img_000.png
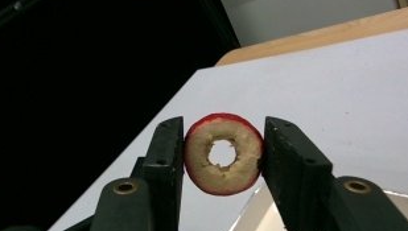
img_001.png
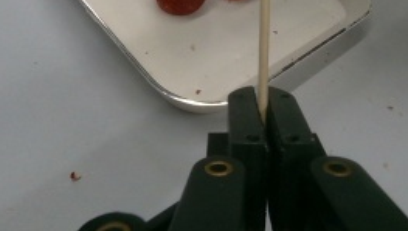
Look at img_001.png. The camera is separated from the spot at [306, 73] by 0.177 m.
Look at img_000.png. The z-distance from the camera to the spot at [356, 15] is 1.371 m.
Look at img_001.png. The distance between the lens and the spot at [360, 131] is 0.162 m.
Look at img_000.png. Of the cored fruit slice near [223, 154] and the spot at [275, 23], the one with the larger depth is the spot at [275, 23].
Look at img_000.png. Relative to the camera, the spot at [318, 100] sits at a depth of 0.314 m.
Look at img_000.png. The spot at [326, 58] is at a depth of 0.368 m.
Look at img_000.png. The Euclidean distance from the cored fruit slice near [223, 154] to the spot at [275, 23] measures 1.475 m.
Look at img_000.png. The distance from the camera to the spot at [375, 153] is 0.225 m.
